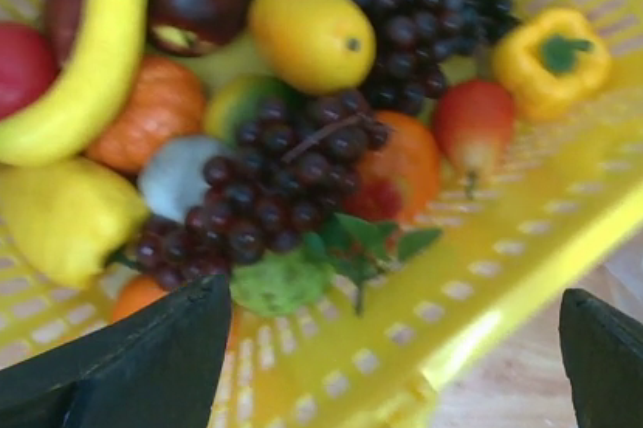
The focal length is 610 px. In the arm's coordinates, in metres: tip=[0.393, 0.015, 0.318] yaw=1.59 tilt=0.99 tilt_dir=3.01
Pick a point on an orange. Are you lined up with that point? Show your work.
Orange: pixel (146, 110)
Spot straight below the gripper: (315, 283)
Error right in the picture ≈ -0.102 m
Error up in the picture ≈ 0.099 m
Picture right, in the arm's axes = (cos(yaw), sin(yaw)) = (cos(1.59), sin(1.59)) = (-0.019, 1.000)
Picture up, in the arm's axes = (-sin(yaw), cos(yaw)) = (-1.000, -0.019)
Move = error right * picture right + error up * picture up = -0.102 * (-0.019, 1.000) + 0.099 * (-1.000, -0.019) = (-0.097, -0.104) m
Goal = tip + move = (0.393, 0.015) + (-0.097, -0.104) = (0.296, -0.089) m
Length of the move = sqrt((-0.097)^2 + (-0.104)^2) = 0.142 m
Lined up (within 0.02 m)? 0.142 >= 0.02, so no
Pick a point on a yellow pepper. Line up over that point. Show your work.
Yellow pepper: pixel (553, 62)
Spot straight below the gripper: (315, 283)
Error right in the picture ≈ 0.155 m
Error up in the picture ≈ 0.149 m
Picture right, in the arm's axes = (cos(yaw), sin(yaw)) = (cos(1.59), sin(1.59)) = (-0.019, 1.000)
Picture up, in the arm's axes = (-sin(yaw), cos(yaw)) = (-1.000, -0.019)
Move = error right * picture right + error up * picture up = 0.155 * (-0.019, 1.000) + 0.149 * (-1.000, -0.019) = (-0.152, 0.152) m
Goal = tip + move = (0.393, 0.015) + (-0.152, 0.152) = (0.241, 0.167) m
Length of the move = sqrt((-0.152)^2 + 0.152^2) = 0.215 m
Lined up before the move (within 0.02 m)? 0.215 >= 0.02, so no
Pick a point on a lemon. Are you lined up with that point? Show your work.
Lemon: pixel (70, 216)
Spot straight below the gripper: (315, 283)
Error right in the picture ≈ -0.139 m
Error up in the picture ≈ 0.035 m
Picture right, in the arm's axes = (cos(yaw), sin(yaw)) = (cos(1.59), sin(1.59)) = (-0.019, 1.000)
Picture up, in the arm's axes = (-sin(yaw), cos(yaw)) = (-1.000, -0.019)
Move = error right * picture right + error up * picture up = -0.139 * (-0.019, 1.000) + 0.035 * (-1.000, -0.019) = (-0.032, -0.140) m
Goal = tip + move = (0.393, 0.015) + (-0.032, -0.140) = (0.361, -0.125) m
Length of the move = sqrt((-0.032)^2 + (-0.140)^2) = 0.144 m
Lined up (within 0.02 m)? 0.144 >= 0.02, so no
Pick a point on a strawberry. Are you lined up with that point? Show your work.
Strawberry: pixel (471, 123)
Spot straight below the gripper: (315, 283)
Error right in the picture ≈ 0.103 m
Error up in the picture ≈ 0.108 m
Picture right, in the arm's axes = (cos(yaw), sin(yaw)) = (cos(1.59), sin(1.59)) = (-0.019, 1.000)
Picture up, in the arm's axes = (-sin(yaw), cos(yaw)) = (-1.000, -0.019)
Move = error right * picture right + error up * picture up = 0.103 * (-0.019, 1.000) + 0.108 * (-1.000, -0.019) = (-0.110, 0.101) m
Goal = tip + move = (0.393, 0.015) + (-0.110, 0.101) = (0.283, 0.116) m
Length of the move = sqrt((-0.110)^2 + 0.101^2) = 0.149 m
Lined up (within 0.02 m)? 0.149 >= 0.02, so no
